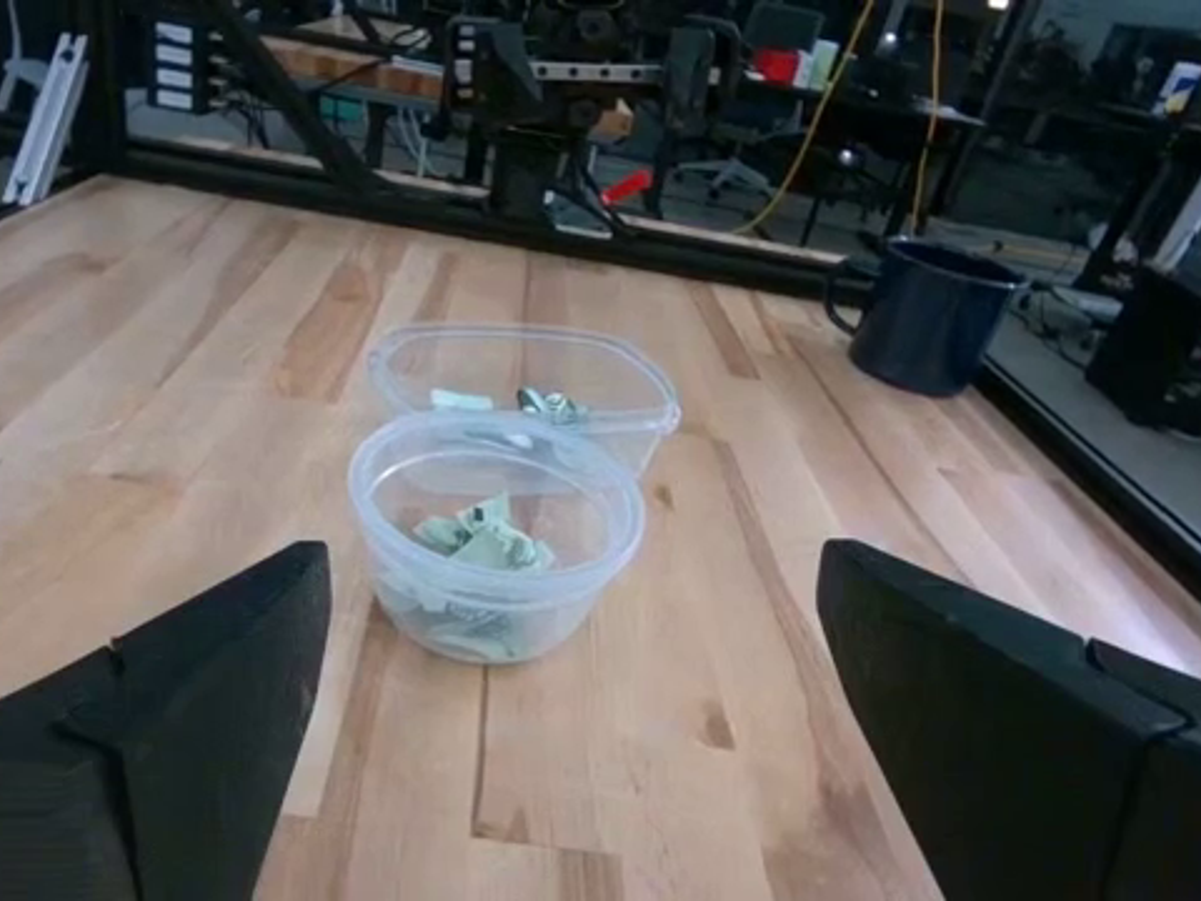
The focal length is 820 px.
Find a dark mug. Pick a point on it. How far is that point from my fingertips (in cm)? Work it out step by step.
Where the fingertips would meet: at (597, 586), depth ≈ 10.9 cm
Dark mug: at (942, 296), depth ≈ 55.6 cm
Ahead = object depth − fingertip depth = 55.6 − 10.9 = 44.7 cm
Right of the fingertips ≈ 28.0 cm
Down from the fingertips ≈ -12.2 cm
Distance = √(ahead² + right² + down²) = √(44.7² + 28.0² + (-12.2)²) = 54.1 cm
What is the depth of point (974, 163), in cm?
380.4
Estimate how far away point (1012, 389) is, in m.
0.582
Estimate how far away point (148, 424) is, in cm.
38.1
